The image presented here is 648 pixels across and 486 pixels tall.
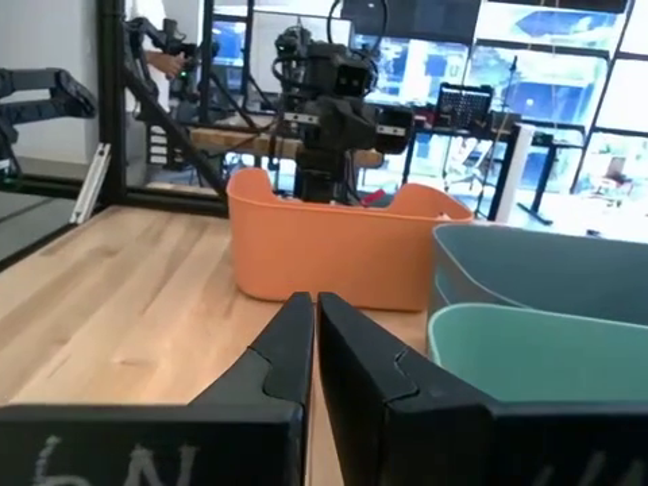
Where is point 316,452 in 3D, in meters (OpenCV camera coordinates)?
(-0.006, 0.141, 0.297)

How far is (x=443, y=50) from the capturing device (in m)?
3.772

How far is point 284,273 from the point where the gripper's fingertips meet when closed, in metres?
0.369

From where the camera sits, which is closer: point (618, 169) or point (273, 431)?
point (273, 431)

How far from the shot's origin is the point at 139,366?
34.7 cm

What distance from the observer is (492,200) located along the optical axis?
3.832 m

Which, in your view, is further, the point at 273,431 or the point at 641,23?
the point at 641,23

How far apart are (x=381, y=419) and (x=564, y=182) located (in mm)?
4476

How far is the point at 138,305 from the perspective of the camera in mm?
431

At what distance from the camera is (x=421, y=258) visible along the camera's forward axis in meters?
0.474

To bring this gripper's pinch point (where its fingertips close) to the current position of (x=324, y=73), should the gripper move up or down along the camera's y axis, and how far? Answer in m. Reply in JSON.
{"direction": "up", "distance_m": 0.235}

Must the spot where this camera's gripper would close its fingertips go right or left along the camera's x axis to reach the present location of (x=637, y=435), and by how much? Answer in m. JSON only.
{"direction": "right", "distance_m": 0.026}

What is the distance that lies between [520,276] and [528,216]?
144.15 inches

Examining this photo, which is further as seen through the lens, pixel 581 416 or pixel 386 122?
pixel 386 122

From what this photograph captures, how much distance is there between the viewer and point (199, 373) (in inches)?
13.84

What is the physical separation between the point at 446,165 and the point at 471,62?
34.52 inches

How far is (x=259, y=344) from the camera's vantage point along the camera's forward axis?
0.076 meters

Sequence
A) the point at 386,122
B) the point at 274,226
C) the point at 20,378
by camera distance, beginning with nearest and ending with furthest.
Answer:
the point at 20,378 → the point at 274,226 → the point at 386,122

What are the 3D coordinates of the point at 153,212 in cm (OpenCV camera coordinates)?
(-28.1, -5.0, 70.0)

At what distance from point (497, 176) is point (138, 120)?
353.8 cm

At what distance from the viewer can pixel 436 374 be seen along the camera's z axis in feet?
0.228

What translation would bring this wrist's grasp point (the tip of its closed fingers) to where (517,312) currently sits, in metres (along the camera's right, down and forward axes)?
(0.116, 0.024, 0.167)

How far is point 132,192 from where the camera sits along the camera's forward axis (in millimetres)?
756

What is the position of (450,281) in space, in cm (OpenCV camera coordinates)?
(10.2, 3.1, 37.3)

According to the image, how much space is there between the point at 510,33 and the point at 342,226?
13.310 ft

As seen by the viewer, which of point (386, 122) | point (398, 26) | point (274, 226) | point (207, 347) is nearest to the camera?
point (207, 347)

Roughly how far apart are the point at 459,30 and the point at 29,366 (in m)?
4.130
